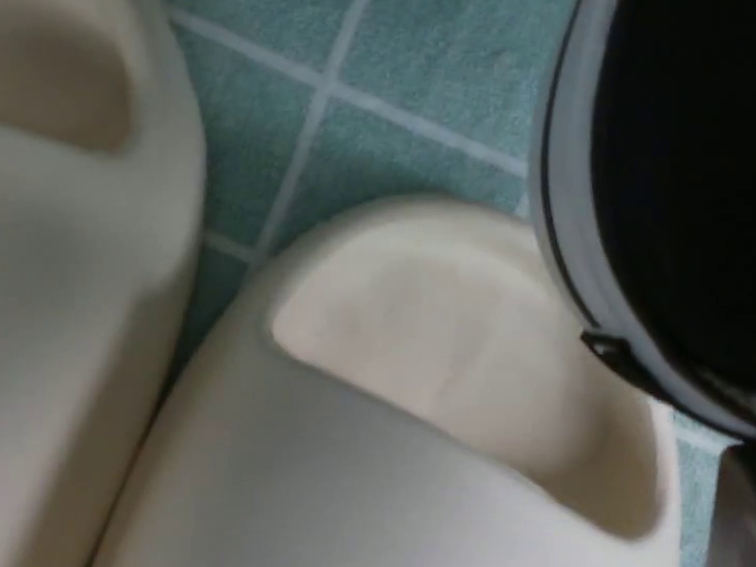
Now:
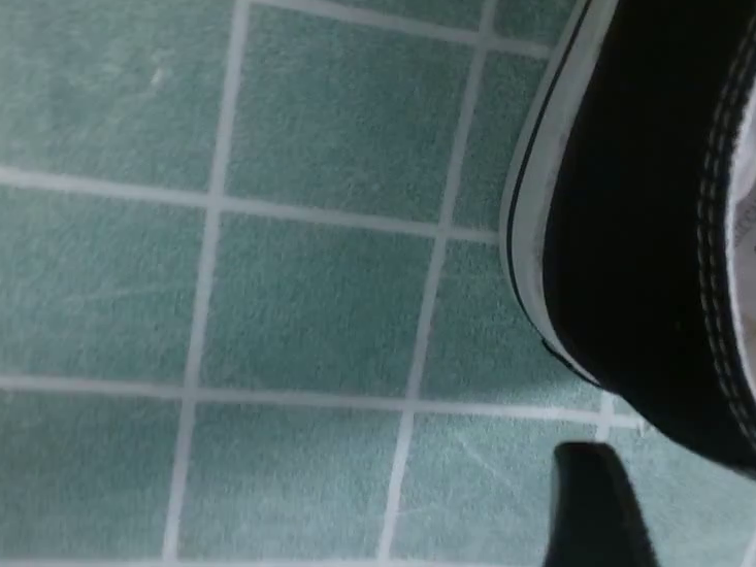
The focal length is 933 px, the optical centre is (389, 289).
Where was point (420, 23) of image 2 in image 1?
out of view
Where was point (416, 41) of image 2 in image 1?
out of view
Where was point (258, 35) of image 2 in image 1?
out of view
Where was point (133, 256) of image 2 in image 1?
out of view
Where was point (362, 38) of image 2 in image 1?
out of view
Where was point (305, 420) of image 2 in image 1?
out of view
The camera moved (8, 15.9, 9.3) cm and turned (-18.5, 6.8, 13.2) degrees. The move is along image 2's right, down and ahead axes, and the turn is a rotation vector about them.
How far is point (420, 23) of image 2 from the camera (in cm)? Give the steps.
Match in image 1: out of view, so can't triangulate
Depth by eye ≈ 18.6 cm
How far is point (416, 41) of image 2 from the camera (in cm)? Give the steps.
Match in image 1: out of view, so can't triangulate
Depth by eye ≈ 18.6 cm
